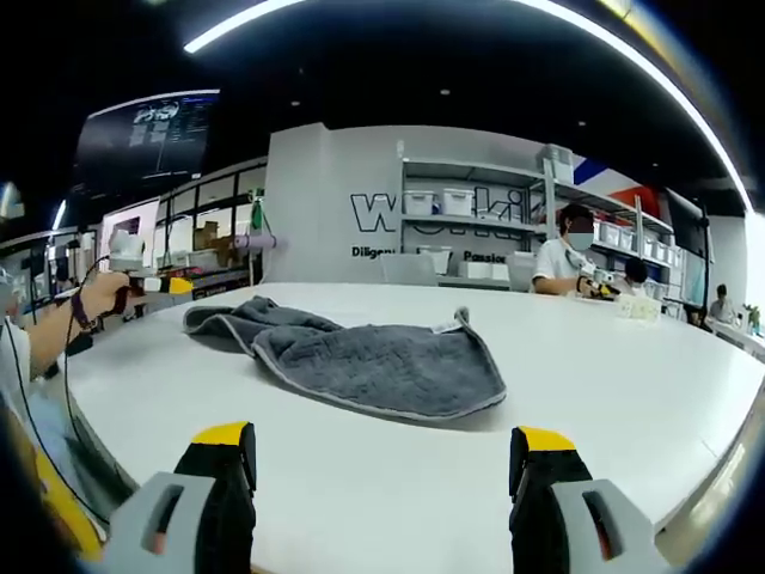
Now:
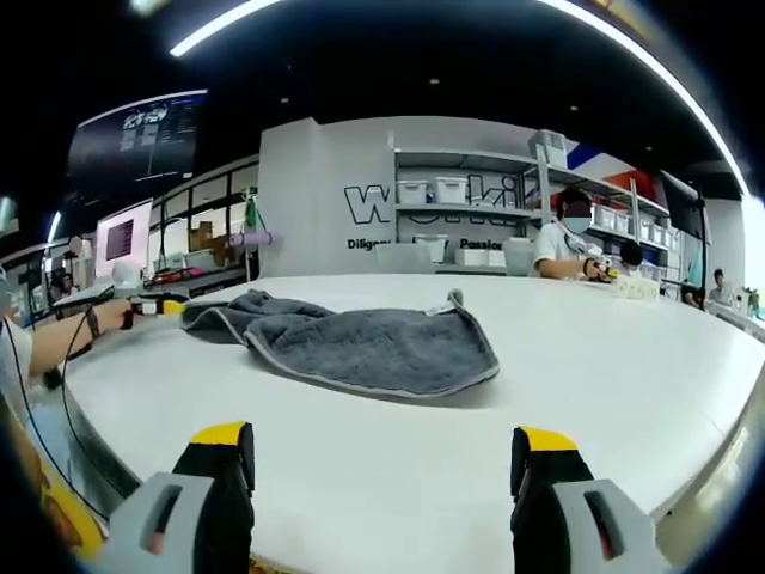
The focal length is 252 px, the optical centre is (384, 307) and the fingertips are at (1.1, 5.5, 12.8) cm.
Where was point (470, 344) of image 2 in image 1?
[477, 365]
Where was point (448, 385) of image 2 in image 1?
[457, 408]
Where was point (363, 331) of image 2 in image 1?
[371, 348]
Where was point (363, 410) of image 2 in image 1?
[370, 429]
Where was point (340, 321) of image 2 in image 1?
[347, 336]
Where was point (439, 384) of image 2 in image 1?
[447, 407]
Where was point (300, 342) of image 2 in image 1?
[308, 356]
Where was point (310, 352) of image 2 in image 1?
[318, 367]
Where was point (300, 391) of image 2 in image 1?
[307, 407]
